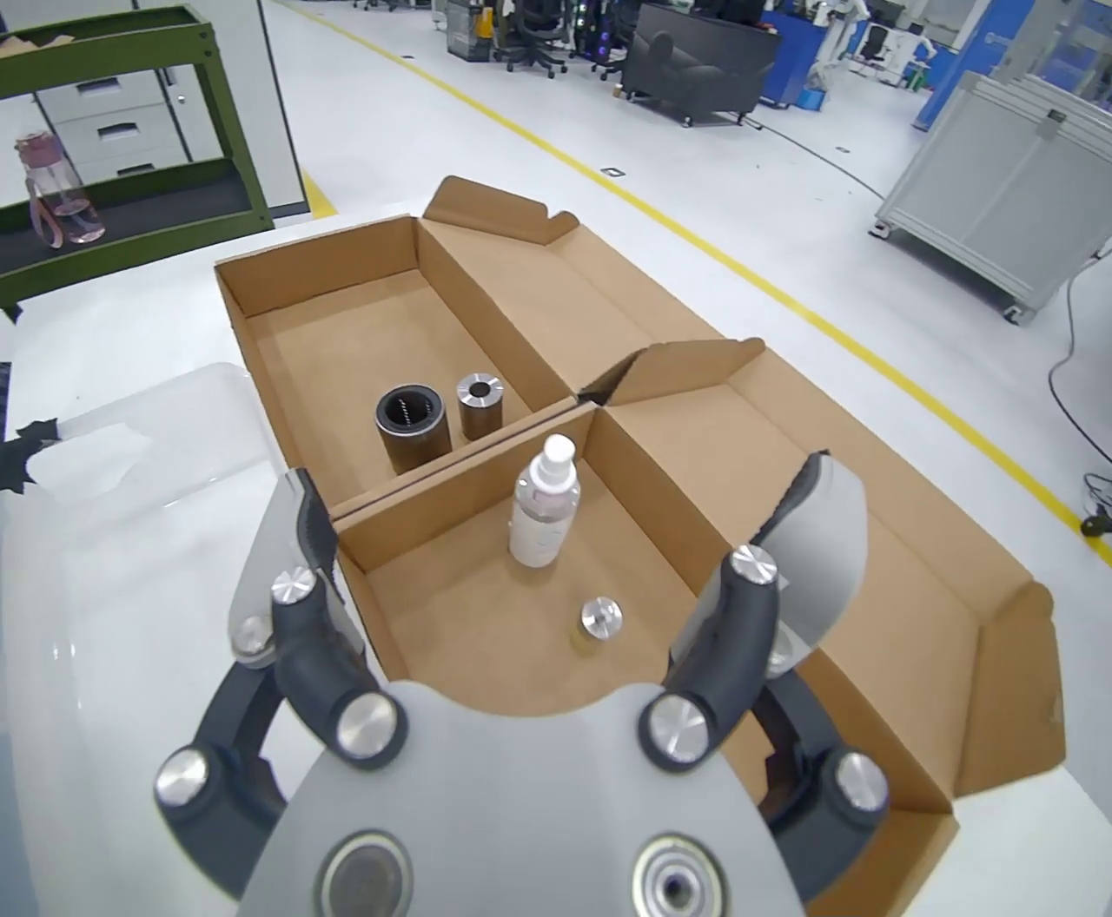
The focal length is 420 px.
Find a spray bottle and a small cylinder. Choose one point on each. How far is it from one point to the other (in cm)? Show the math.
Spray bottle: at (539, 520), depth ≈ 25.4 cm
Small cylinder: at (479, 405), depth ≈ 34.3 cm
Gap across the image ≈ 9.2 cm
Depth gap = 34.3 - 25.4 = 8.9 cm
Total distance = √(gap across the image² + depth gap²) = √(9.2² + 8.9²) = 12.8 cm
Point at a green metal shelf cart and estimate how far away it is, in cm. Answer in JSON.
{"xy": [130, 52], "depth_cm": 56.5}
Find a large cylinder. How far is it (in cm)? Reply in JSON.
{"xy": [411, 428], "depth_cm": 29.7}
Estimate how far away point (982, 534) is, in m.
0.341
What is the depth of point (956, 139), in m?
1.908
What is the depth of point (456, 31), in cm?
356.1
